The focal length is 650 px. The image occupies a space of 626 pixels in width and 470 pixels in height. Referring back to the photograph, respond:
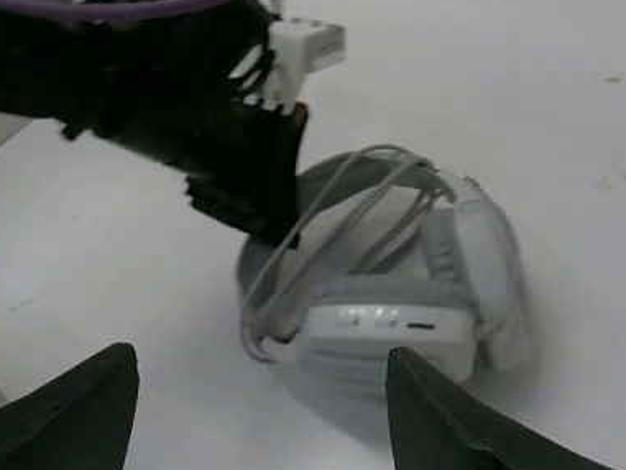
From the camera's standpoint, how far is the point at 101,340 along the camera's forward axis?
54.3 centimetres

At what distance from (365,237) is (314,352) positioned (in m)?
0.176

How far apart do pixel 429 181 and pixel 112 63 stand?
0.237 m

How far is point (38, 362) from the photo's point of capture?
54.6cm

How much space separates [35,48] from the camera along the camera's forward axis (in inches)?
12.89

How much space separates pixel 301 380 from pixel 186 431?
9.3 cm

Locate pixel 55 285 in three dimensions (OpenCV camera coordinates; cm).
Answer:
(-24.7, 4.8, 60.3)

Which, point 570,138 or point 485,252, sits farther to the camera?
point 570,138

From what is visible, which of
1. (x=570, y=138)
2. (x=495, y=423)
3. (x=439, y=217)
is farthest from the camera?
(x=570, y=138)

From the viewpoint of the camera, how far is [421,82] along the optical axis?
652 mm

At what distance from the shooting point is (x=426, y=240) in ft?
1.352

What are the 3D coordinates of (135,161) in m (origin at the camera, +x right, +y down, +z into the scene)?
(-0.192, -0.078, 0.694)

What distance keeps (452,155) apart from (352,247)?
0.132 metres

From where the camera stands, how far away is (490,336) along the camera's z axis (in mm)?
377

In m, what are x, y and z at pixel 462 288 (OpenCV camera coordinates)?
(0.085, 0.031, 0.370)

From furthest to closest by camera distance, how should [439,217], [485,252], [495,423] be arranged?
[439,217] → [485,252] → [495,423]

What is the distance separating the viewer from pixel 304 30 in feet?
1.436

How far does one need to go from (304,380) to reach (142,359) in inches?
5.66

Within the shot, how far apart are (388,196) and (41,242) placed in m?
0.357

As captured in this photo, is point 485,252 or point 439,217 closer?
point 485,252

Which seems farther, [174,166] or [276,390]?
[276,390]

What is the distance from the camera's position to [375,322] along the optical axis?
35.2cm

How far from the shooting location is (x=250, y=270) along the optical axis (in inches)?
18.61
